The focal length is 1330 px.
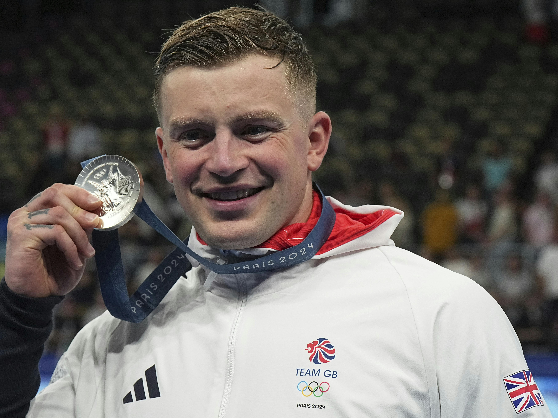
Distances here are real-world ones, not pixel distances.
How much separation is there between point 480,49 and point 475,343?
901 inches

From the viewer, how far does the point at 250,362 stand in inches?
125

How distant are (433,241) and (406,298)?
12.5 m

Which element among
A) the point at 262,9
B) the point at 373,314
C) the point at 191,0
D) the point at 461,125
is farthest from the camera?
the point at 191,0

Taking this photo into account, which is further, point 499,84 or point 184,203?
point 499,84

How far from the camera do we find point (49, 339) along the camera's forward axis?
12948 mm

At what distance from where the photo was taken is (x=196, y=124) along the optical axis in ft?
10.6

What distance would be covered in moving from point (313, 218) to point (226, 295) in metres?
0.37

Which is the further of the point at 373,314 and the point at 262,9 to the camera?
the point at 262,9

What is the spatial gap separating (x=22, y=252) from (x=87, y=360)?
53cm

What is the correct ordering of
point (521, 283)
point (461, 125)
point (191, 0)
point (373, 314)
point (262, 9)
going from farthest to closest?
point (191, 0) > point (461, 125) > point (521, 283) > point (262, 9) > point (373, 314)

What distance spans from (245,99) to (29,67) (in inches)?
971

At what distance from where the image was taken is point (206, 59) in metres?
3.24

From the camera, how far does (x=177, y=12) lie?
29066 mm

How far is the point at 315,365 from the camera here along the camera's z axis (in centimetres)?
312

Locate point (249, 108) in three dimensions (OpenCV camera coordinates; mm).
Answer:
(-70, -240, 3177)

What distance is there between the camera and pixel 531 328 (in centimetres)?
1266

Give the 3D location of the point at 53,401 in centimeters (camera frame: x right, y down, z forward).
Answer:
(-58, 49, 342)

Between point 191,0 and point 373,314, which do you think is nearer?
point 373,314

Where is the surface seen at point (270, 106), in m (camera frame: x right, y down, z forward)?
(-0.02, -0.25, 3.23)

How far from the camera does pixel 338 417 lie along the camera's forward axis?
9.83 feet

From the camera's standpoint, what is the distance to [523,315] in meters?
13.0

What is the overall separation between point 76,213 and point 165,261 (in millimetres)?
593
